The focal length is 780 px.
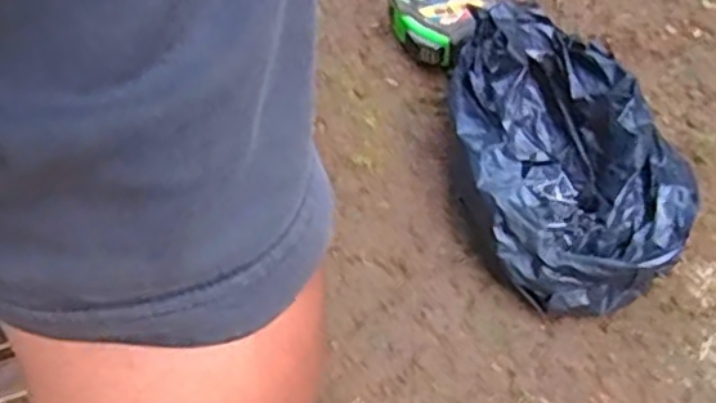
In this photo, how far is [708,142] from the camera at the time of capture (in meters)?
0.556

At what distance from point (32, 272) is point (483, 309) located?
34.1cm

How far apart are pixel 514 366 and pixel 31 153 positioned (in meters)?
0.360

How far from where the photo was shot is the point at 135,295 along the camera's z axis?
0.206m

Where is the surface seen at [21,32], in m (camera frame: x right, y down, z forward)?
(-0.066, -0.034, 0.166)

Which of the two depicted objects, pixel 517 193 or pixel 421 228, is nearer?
pixel 517 193

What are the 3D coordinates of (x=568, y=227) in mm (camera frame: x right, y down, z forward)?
(143, 18, 520)

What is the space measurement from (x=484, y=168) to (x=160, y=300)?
30.7 cm

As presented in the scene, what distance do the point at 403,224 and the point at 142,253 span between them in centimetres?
35.0

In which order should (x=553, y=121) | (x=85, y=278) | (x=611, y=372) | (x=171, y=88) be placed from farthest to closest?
(x=553, y=121), (x=611, y=372), (x=85, y=278), (x=171, y=88)

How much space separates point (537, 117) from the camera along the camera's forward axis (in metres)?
0.558

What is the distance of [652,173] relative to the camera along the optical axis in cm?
47.5

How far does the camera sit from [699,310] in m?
0.484

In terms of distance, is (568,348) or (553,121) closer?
(568,348)

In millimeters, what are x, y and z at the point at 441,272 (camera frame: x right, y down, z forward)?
(55, 47, 513)

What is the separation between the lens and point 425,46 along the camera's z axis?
1.974 ft

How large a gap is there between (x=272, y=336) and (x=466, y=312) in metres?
0.284

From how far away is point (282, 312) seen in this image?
9.03 inches

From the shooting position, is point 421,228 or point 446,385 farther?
point 421,228

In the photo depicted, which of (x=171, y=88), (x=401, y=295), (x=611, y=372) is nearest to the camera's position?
(x=171, y=88)

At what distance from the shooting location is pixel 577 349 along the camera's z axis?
0.474 m

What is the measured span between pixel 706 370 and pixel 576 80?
0.715 ft

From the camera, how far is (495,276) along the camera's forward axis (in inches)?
20.03
